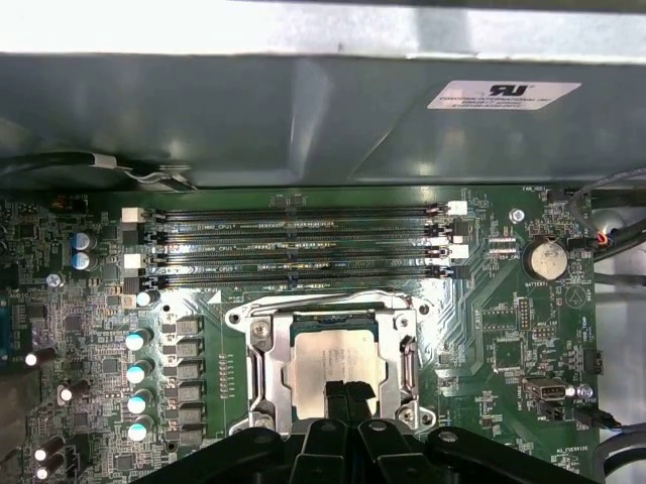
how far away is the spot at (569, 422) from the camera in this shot 0.211 metres
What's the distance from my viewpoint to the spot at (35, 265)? 0.184 metres
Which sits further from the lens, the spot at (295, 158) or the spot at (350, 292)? the spot at (350, 292)
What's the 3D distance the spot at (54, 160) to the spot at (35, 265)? 0.078 metres
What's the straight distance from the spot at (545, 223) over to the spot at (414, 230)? 0.073 metres
